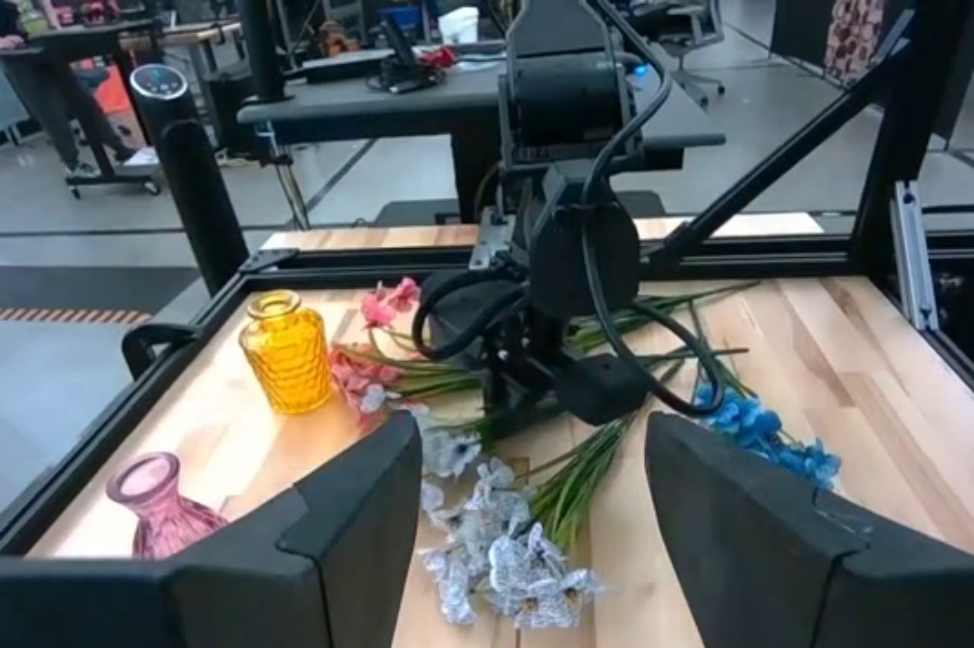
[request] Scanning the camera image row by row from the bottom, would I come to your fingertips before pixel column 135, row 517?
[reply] no
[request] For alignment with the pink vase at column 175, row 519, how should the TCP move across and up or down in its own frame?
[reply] left 18.7 cm / down 16.0 cm
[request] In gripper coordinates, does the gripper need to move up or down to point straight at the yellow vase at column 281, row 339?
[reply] down
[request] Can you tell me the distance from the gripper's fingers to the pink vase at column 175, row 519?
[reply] 30.6 cm
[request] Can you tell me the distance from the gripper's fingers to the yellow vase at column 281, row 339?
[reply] 42.8 cm
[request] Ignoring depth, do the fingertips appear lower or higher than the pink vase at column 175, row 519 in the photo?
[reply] higher
